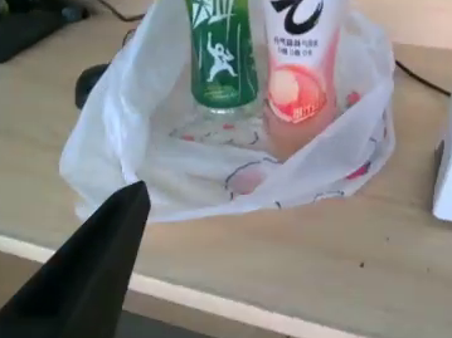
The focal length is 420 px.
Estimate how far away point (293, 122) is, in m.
0.357
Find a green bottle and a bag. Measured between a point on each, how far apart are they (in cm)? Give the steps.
Green bottle: pixel (214, 57), depth ≈ 39.1 cm
Bag: pixel (203, 165), depth ≈ 35.9 cm
Gap across the image ≈ 10.6 cm
Depth gap = 39.1 − 35.9 = 3.2 cm
Straight-line distance = √(gap across the image² + depth gap²) = √(10.6² + 3.2²) = 11.1 cm
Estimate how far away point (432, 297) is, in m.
0.270
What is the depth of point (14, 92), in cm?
49.8
